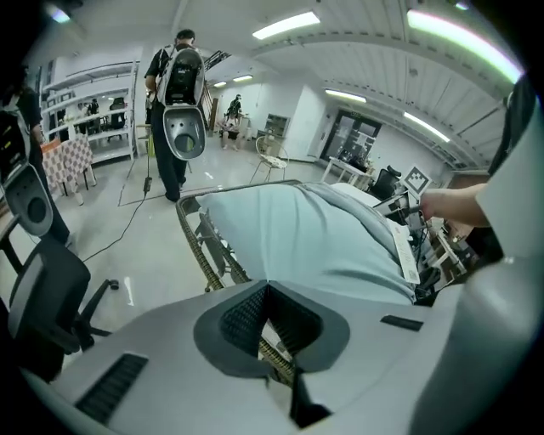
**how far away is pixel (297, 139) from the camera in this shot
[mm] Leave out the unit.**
3821

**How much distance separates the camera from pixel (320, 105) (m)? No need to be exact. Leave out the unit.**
3.35

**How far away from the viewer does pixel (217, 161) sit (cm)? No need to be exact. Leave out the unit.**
241

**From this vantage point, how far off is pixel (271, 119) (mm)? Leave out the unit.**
3560

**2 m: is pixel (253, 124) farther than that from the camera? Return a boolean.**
true

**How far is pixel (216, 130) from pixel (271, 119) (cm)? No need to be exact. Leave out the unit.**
251

